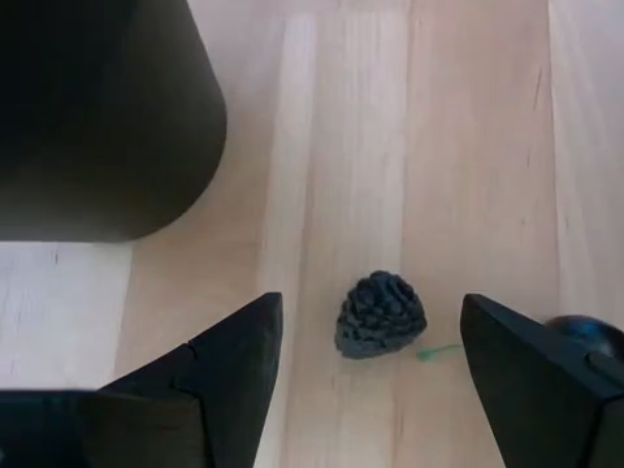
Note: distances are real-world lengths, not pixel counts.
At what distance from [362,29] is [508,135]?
6.5 centimetres

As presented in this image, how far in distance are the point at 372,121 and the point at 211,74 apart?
0.180 feet

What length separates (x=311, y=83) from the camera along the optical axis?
0.497ft

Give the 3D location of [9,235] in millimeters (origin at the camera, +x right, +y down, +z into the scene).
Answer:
(-70, 0, 101)

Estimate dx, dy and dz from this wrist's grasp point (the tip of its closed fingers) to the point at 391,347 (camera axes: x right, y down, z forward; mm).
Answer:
(6, 12, 9)

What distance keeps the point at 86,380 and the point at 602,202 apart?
0.17 metres

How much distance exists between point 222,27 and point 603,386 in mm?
165

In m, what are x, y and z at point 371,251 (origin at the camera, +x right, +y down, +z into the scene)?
(0.019, 0.006, 0.134)

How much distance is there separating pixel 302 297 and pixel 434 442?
5.8cm

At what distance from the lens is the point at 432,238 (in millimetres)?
132

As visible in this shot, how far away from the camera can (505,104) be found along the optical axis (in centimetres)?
13.7

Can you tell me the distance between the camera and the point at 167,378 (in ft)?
0.21

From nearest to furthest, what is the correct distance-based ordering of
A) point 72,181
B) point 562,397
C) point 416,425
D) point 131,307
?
1. point 562,397
2. point 72,181
3. point 416,425
4. point 131,307

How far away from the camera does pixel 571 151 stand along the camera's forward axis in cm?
13.0

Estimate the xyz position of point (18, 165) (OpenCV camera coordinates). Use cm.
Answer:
(-5.0, -1.2, 7.4)

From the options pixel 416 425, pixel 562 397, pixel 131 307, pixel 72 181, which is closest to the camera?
pixel 562 397

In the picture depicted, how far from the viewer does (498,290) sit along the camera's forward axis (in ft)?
0.41

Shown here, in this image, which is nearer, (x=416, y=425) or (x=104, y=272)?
(x=416, y=425)

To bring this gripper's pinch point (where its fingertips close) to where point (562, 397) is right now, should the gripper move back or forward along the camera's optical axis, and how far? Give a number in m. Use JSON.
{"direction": "back", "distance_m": 0.046}

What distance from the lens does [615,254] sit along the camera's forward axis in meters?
0.12

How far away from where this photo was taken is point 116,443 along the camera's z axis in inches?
1.64

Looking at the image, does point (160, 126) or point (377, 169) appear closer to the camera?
point (160, 126)

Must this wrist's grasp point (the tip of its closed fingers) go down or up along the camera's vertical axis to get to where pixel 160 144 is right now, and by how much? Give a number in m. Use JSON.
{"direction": "up", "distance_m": 0.043}

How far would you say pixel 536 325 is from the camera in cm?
8.0

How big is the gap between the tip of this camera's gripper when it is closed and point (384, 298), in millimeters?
7

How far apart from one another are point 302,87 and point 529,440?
127mm

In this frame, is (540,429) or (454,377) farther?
(454,377)
